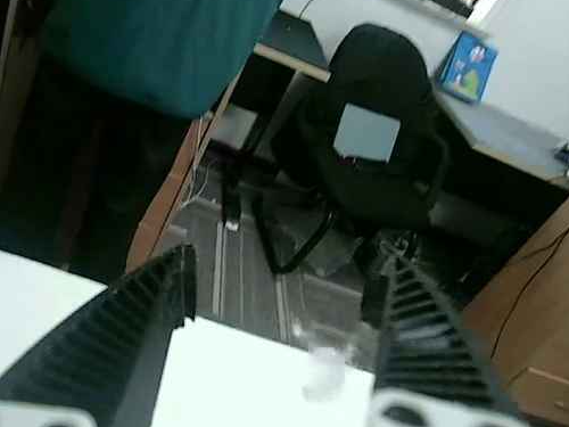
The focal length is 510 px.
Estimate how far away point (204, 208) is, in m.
2.33
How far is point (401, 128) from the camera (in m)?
2.42
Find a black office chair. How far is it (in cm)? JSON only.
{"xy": [379, 64], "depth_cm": 228.2}
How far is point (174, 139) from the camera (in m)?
1.24
